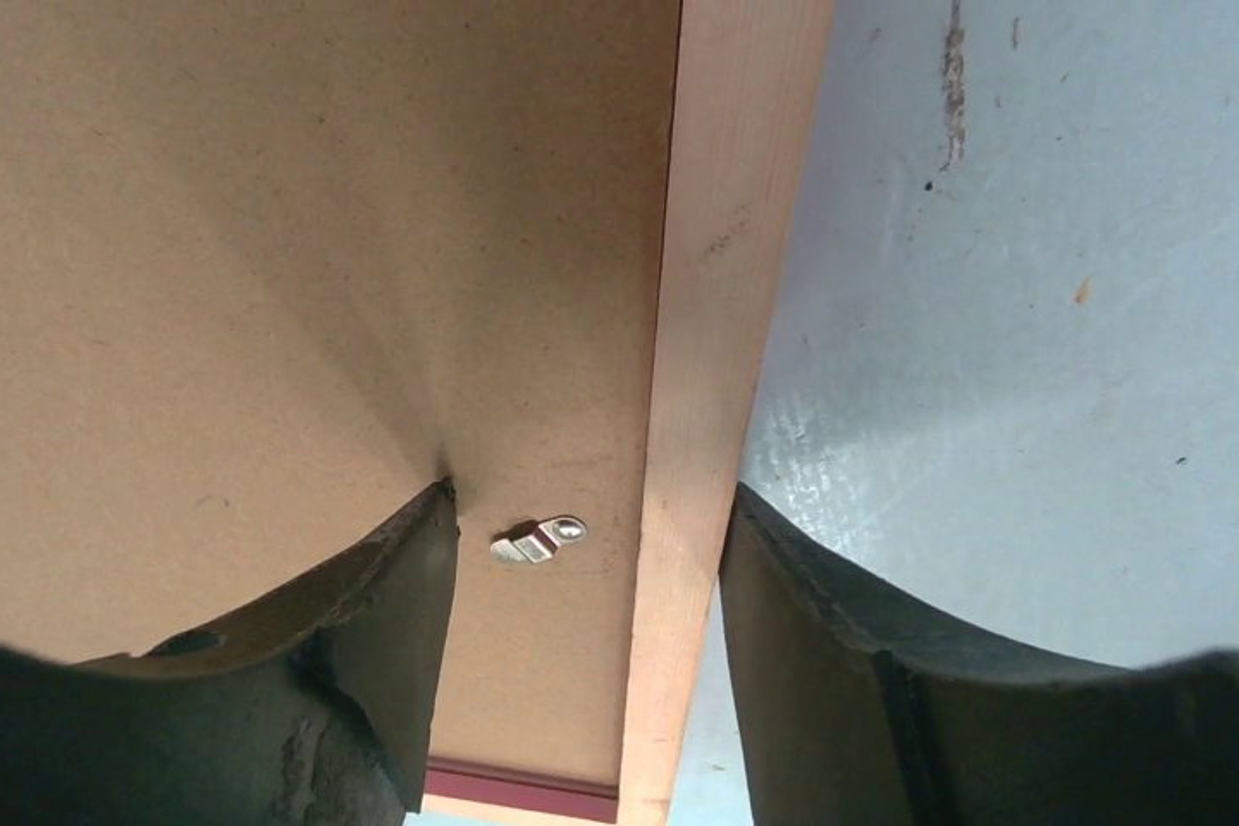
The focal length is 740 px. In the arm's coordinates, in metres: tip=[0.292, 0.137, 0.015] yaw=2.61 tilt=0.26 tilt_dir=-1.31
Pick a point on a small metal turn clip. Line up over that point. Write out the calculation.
Small metal turn clip: at (537, 539)
Going straight down, the gripper lands at: (587, 488)
Gap right in the image: about -0.011 m
Gap up in the image: about -0.018 m
Image right, in the arm's axes = (cos(yaw), sin(yaw)) = (cos(2.61), sin(2.61)) = (-0.862, 0.507)
Image up, in the arm's axes = (-sin(yaw), cos(yaw)) = (-0.507, -0.862)
Move = gap right * image right + gap up * image up = -0.011 * (-0.862, 0.507) + (-0.018) * (-0.507, -0.862) = (0.019, 0.010) m
Goal = tip + move = (0.292, 0.137) + (0.019, 0.010) = (0.311, 0.147) m
Length of the move = sqrt(0.019^2 + 0.010^2) = 0.021 m
Lined up to begin with (within 0.02 m)? 0.021 >= 0.02, so no
